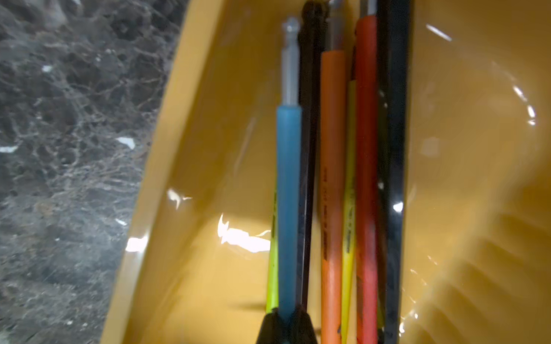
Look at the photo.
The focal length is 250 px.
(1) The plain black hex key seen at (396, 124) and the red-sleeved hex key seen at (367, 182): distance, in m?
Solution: Close to 0.025 metres.
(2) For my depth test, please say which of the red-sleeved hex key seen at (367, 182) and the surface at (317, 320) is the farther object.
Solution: The surface at (317, 320) sits farther back.
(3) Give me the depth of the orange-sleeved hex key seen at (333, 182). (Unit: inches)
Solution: Its depth is about 4.4 inches.
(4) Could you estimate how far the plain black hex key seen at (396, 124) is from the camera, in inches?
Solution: 3.6 inches or so.
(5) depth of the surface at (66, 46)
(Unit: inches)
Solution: It's roughly 4.5 inches from the lens.
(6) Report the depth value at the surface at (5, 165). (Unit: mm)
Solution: Close to 127 millimetres.
